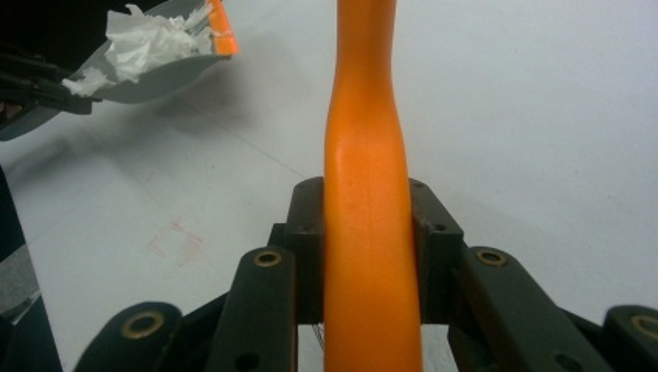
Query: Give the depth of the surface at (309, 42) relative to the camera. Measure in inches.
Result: 15.4 inches.
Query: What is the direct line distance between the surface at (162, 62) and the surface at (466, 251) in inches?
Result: 10.6 inches.
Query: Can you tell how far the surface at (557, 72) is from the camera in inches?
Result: 10.2 inches.
